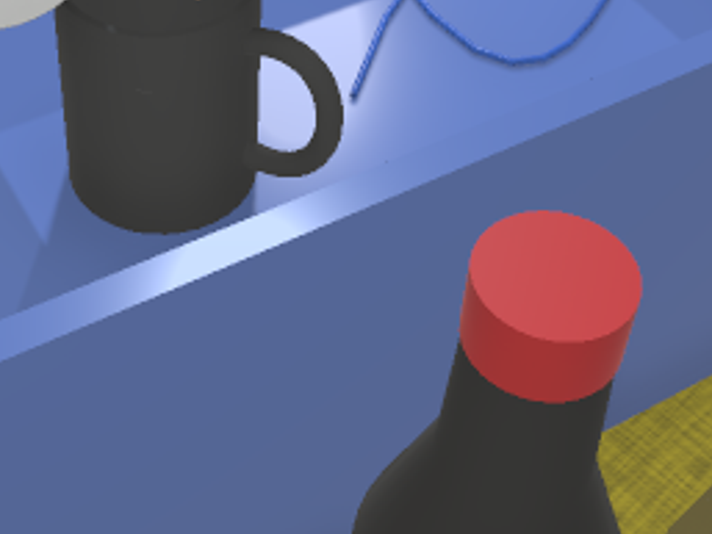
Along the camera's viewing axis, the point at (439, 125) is 62.0cm out.
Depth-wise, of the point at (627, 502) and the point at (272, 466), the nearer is the point at (272, 466).
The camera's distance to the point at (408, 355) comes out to 41.8cm.
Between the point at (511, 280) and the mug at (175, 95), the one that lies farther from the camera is the mug at (175, 95).
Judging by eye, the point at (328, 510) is 45.5cm from the camera.
